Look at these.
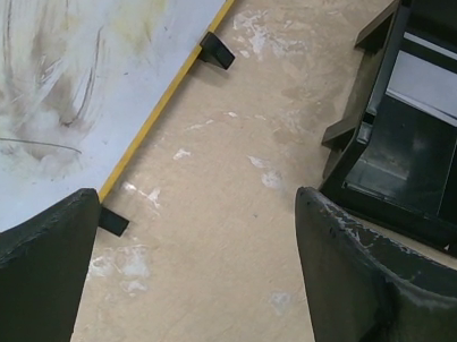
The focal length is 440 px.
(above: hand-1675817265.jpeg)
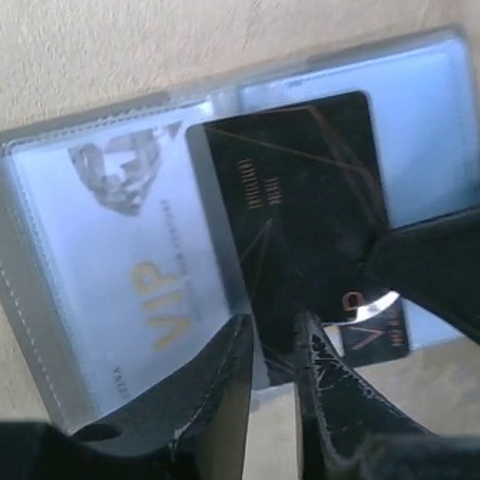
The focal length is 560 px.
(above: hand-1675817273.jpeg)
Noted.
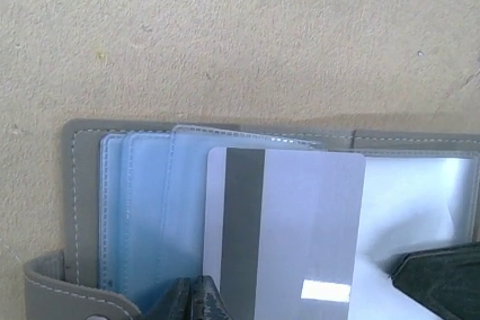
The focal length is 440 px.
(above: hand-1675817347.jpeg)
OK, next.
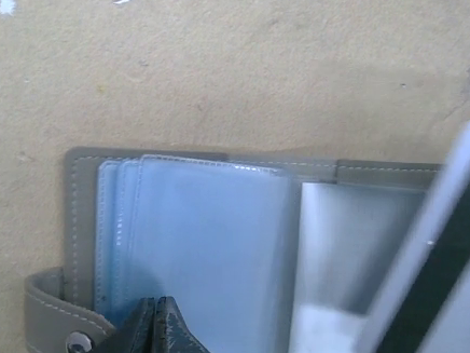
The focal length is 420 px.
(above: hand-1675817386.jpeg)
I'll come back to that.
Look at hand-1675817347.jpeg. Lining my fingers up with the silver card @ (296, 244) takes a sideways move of 1.4 inches to the right.
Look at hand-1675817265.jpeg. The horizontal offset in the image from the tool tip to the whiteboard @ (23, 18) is 4.3 inches to the left.
